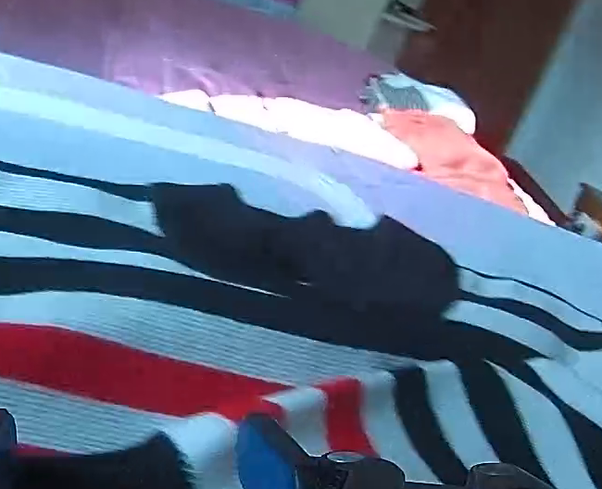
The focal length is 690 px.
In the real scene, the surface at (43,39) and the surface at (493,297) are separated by 116.8 centimeters, point to point.
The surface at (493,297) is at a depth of 32.9 centimeters.
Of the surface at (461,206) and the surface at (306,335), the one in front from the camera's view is the surface at (306,335).
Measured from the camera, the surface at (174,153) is 31.5 centimeters away.
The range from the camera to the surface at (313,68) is 166.2 centimeters.
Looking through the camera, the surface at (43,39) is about 124.7 centimeters away.
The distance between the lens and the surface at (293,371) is 21.8 centimeters.
